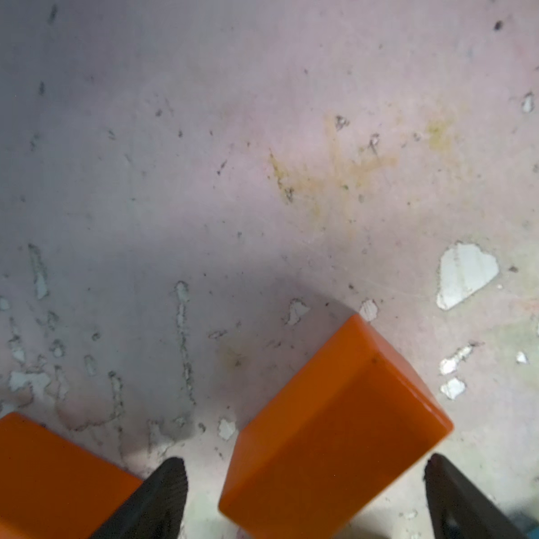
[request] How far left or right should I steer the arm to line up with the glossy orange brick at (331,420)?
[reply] 0.006 m to the right
